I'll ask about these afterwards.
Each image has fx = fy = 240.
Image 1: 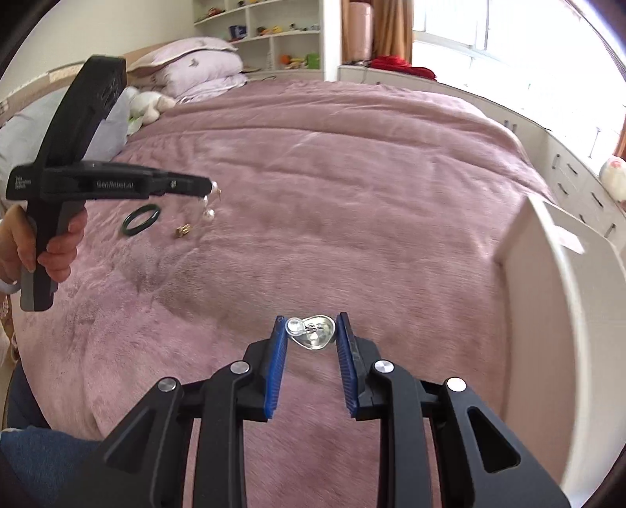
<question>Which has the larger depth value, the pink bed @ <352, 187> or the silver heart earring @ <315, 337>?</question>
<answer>The pink bed</answer>
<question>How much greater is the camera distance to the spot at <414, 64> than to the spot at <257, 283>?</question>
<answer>131.6 cm</answer>
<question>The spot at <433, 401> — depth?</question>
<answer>5.9 cm</answer>
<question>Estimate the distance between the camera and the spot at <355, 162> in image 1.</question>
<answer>39.0 cm</answer>
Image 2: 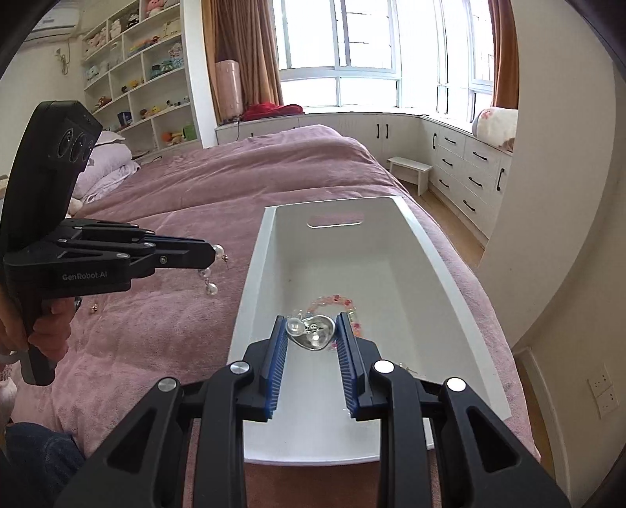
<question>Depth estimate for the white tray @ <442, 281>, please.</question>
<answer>18.4 cm</answer>
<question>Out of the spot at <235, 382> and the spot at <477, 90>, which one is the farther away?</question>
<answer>The spot at <477, 90></answer>
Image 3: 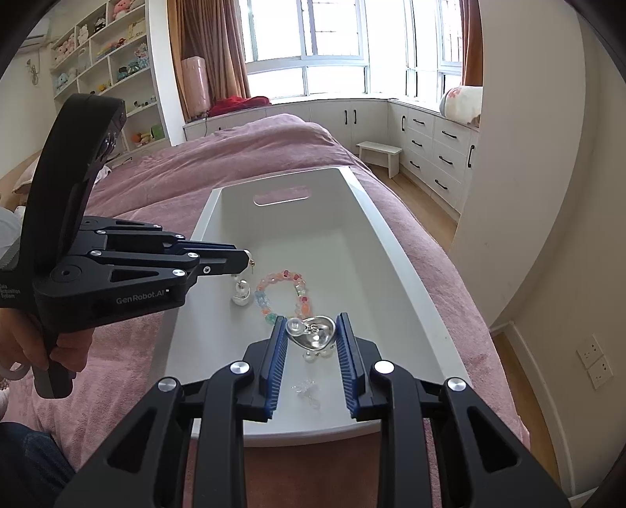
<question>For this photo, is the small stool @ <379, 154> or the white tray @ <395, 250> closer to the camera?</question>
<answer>The white tray</answer>
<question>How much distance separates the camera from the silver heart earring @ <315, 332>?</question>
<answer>11.6 cm</answer>
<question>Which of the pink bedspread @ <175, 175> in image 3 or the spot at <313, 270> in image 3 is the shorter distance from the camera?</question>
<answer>The spot at <313, 270> in image 3</answer>
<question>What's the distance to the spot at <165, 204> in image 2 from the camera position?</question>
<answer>64.7 cm</answer>
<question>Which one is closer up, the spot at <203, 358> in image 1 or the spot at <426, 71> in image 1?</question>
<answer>The spot at <203, 358> in image 1</answer>
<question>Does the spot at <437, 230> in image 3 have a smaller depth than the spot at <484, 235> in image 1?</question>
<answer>Nope</answer>
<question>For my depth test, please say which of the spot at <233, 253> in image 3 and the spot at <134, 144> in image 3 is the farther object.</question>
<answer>The spot at <134, 144> in image 3</answer>
